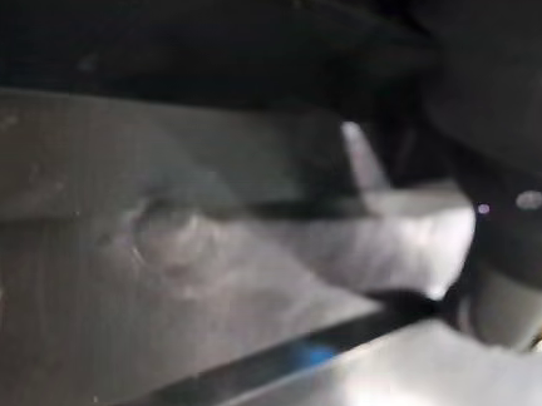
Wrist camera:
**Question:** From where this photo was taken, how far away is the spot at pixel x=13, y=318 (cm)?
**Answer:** 7.3 centimetres

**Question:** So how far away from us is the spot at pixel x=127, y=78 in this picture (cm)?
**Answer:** 7.9 centimetres

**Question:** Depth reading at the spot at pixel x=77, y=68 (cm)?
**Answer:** 7.6 centimetres

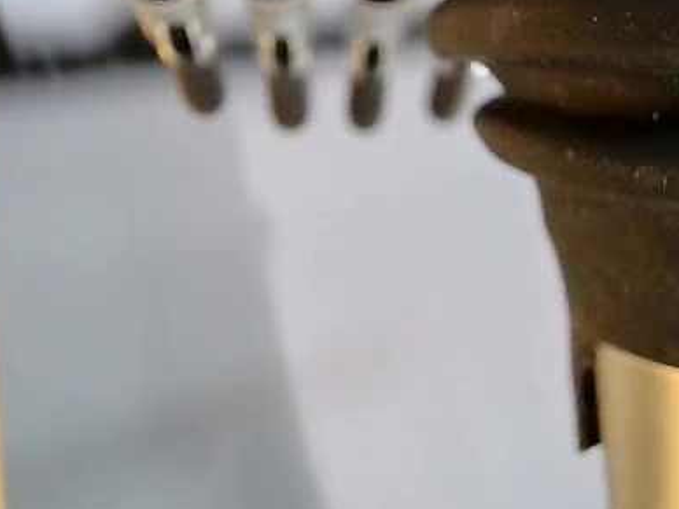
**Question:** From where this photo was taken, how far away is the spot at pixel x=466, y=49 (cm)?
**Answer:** 6.8 centimetres

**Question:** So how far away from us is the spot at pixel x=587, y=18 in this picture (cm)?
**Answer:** 5.1 centimetres

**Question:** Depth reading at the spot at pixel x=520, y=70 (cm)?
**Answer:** 6.3 centimetres

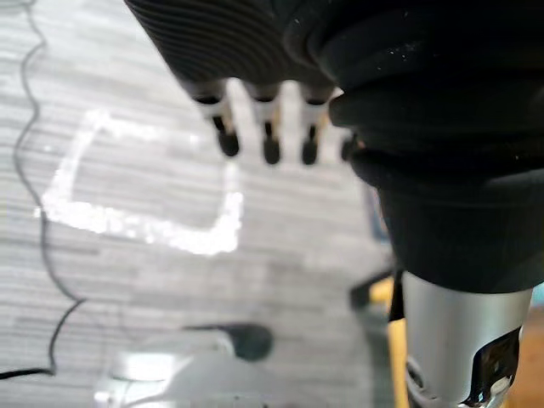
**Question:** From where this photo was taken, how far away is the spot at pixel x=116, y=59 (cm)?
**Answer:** 74.5 centimetres

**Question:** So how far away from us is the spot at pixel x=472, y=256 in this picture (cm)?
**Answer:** 5.7 centimetres

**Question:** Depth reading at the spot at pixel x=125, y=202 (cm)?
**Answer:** 56.8 centimetres

